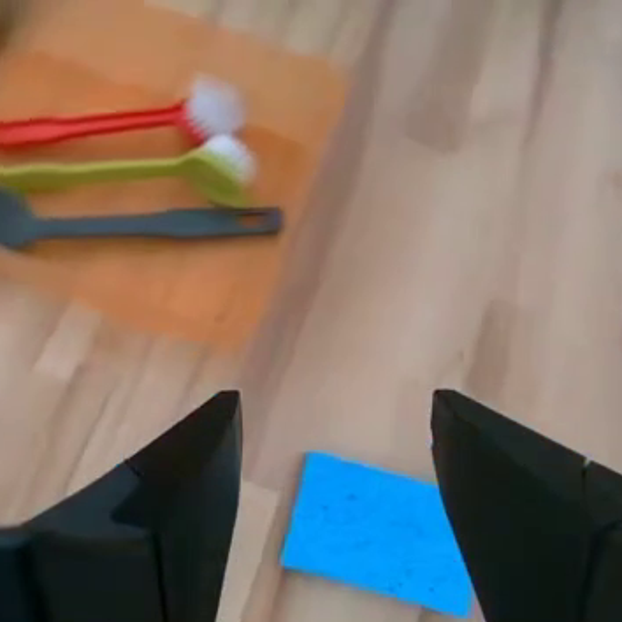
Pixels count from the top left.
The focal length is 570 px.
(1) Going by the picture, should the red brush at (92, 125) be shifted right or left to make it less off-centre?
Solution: right
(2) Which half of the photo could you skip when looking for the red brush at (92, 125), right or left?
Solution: right
